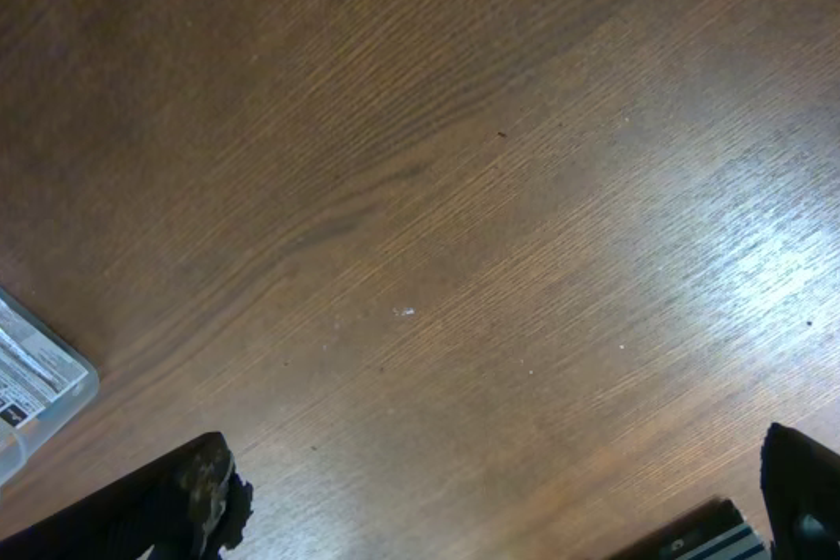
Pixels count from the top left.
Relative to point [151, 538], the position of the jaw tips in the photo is higher.
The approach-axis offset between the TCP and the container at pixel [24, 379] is 15.1 centimeters.
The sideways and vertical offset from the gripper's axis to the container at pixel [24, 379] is 24.5 centimeters left and 9.4 centimeters down.
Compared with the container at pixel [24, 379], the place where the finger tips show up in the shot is lower.
